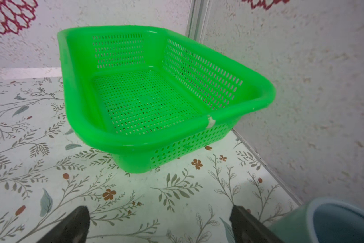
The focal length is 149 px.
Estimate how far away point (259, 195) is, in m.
0.196
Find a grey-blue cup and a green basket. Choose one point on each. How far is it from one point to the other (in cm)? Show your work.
Grey-blue cup: at (288, 230), depth ≈ 12.2 cm
Green basket: at (249, 107), depth ≈ 16.1 cm
Offset in the image plane ≈ 10.1 cm
Depth offset = 16.1 - 12.2 = 3.9 cm
Total distance = sqrt(offset in the image plane^2 + depth offset^2) = sqrt(10.1^2 + 3.9^2) = 10.8 cm
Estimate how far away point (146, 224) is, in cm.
16.2
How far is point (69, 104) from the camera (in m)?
0.139
